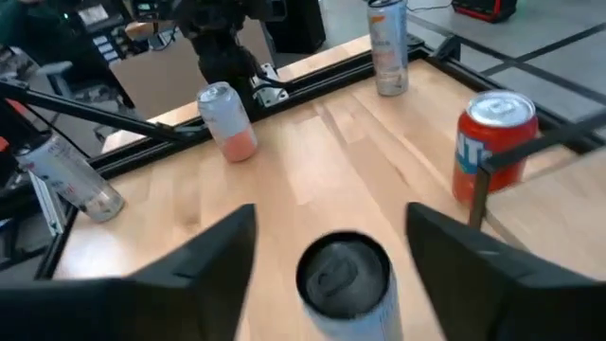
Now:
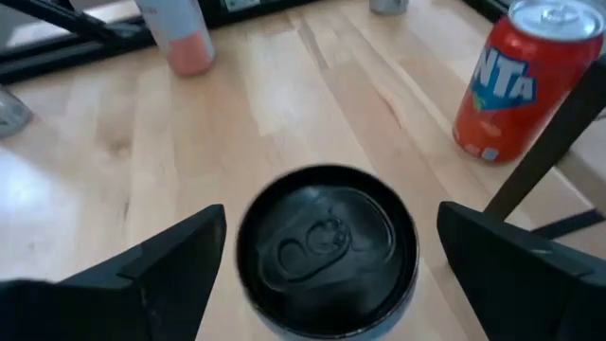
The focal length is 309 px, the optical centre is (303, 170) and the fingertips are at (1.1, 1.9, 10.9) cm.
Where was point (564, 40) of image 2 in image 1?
[507, 125]
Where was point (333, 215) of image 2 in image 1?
[347, 259]
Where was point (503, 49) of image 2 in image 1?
[467, 133]
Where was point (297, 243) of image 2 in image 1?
[328, 275]
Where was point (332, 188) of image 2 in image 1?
[347, 245]
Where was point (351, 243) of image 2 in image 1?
[357, 273]
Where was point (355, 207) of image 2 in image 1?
[360, 255]
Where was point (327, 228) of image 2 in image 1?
[344, 266]
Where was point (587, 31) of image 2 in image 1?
[523, 117]
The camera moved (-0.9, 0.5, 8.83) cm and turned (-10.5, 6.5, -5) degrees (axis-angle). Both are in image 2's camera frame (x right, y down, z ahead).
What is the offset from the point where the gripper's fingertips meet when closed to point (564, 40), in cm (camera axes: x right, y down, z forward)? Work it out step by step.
In image 1: (507, 125)
Lens distortion: small
With the camera's turn undone = (507, 125) rotated by (10.5, -6.5, 5) degrees = (472, 86)
Parallax in x = 472 - 564 = -92 px
Pixels from centre = 472 - 303 = 169 px
Depth = (focal length * move right - pixels from centre * move ahead) / parallax = (309 * (-0.9) - 169 * 8.83) / (-92) = (-278.1 - 1492.27) / (-92) = -1770.37 / (-92) = 19.2 cm
Right of the camera ≈ 16.4 cm
Down from the camera ≈ -8.2 cm
Offset = (right, down, depth) - fingertips = (16.4, -8.2, 19.2) - (1.1, 1.9, 10.9) = (15.3, -10.1, 8.3) cm
If I closed now, would that point be between the fingertips? no
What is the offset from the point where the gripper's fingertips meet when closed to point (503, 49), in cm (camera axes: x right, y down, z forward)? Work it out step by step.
In image 1: (467, 133)
Lens distortion: small
With the camera's turn undone = (467, 133) rotated by (10.5, -6.5, 5) degrees = (434, 90)
Parallax in x = 434 - 503 = -69 px
Pixels from centre = 434 - 303 = 131 px
Depth = (focal length * move right - pixels from centre * move ahead) / parallax = (309 * (-0.9) - 131 * 8.83) / (-69) = (-278.1 - 1156.73) / (-69) = -1434.83 / (-69) = 20.8 cm
Right of the camera ≈ 13.6 cm
Down from the camera ≈ -8.3 cm
Offset = (right, down, depth) - fingertips = (13.6, -8.3, 20.8) - (1.1, 1.9, 10.9) = (12.5, -10.2, 9.9) cm
If I closed now, would that point be between the fingertips? no
